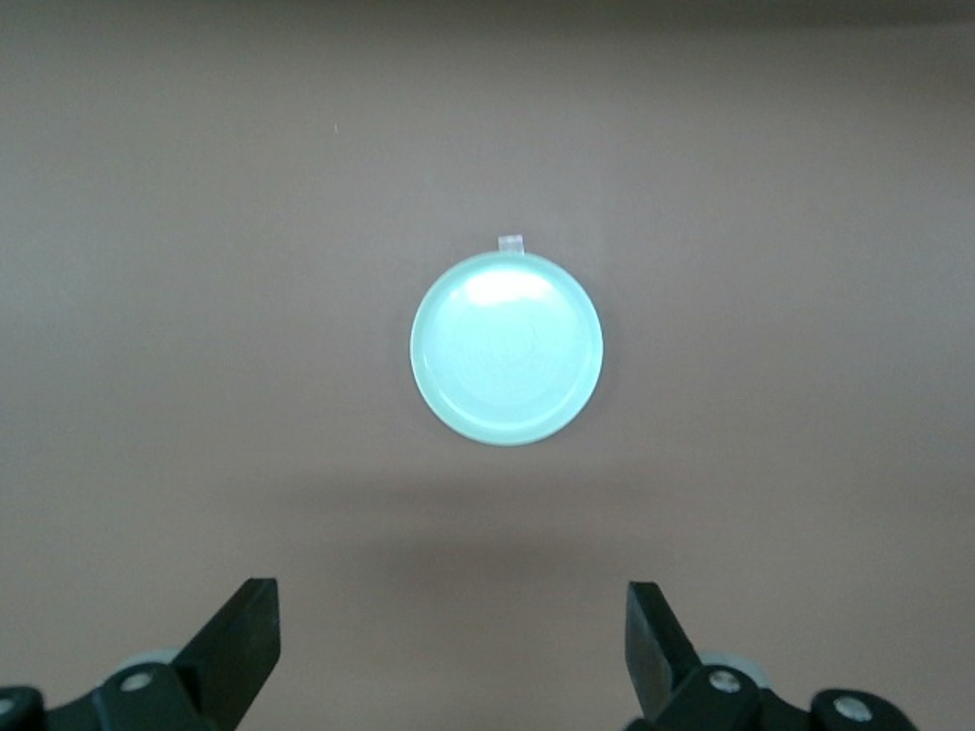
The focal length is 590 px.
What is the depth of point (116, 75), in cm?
57.0
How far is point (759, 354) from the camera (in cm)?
58.4
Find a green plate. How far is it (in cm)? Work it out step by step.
Pixel: (506, 341)
Edge pixels: (497, 444), (516, 253)
Span in pixels = sqrt((516 - 497)^2 + (444 - 253)^2) = 192 px
Physical span: about 18.7 cm
Depth = focal length * physical span / span in pixels = 590 * 18.7 / 192 = 57.5 cm
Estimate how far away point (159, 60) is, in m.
0.570
